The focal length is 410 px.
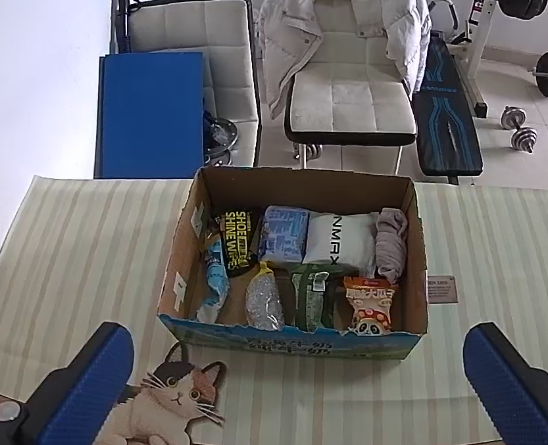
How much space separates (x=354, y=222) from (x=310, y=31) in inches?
38.55

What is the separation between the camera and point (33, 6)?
64.5cm

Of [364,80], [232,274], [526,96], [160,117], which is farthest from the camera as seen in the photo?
[526,96]

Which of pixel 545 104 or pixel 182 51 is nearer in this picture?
pixel 182 51

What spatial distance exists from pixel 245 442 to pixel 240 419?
3.3cm

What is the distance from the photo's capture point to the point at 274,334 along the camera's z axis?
1.551ft

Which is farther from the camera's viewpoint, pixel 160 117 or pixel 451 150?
pixel 451 150

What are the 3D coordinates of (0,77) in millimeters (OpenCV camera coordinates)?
(-525, -266, 605)

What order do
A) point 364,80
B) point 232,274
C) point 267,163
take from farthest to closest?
point 267,163 > point 364,80 > point 232,274

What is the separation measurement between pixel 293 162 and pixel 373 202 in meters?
1.095

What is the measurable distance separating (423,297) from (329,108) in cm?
94.6

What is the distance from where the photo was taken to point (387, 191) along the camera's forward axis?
61.2cm

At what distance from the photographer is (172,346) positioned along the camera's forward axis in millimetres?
566

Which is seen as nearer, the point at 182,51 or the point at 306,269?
the point at 306,269

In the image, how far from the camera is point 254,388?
1.728 ft

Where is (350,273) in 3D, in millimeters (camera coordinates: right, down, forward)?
(109, 74, 571)

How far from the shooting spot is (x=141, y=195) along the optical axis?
2.389 ft

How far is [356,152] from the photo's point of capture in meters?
1.742

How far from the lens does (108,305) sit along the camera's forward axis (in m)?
0.605

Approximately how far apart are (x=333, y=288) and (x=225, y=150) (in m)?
0.735

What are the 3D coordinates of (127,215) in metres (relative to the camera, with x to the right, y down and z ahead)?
(-0.266, -0.011, 0.704)

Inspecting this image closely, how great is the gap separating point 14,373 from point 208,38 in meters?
0.976

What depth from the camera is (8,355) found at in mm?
550
